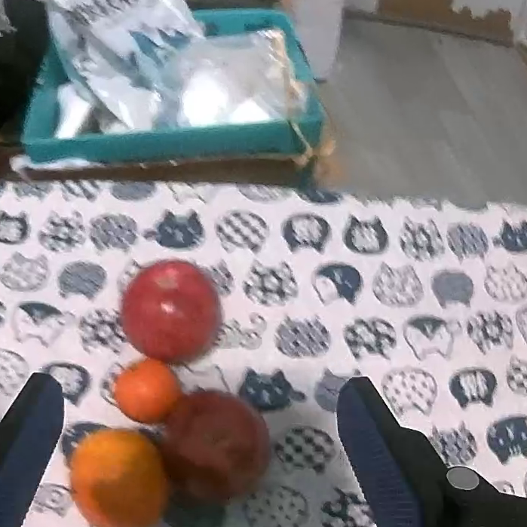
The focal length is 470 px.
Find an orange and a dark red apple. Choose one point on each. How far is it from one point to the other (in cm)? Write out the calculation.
Orange: at (116, 473), depth ≈ 23.0 cm
Dark red apple: at (171, 303), depth ≈ 29.4 cm
Offset across the image ≈ 9.2 cm
Depth offset = 29.4 - 23.0 = 6.4 cm
Total distance = √(offset across the image² + depth offset²) = √(9.2² + 6.4²) = 11.2 cm
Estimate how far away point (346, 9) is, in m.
1.374
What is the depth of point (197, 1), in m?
0.651
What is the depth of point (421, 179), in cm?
93.6
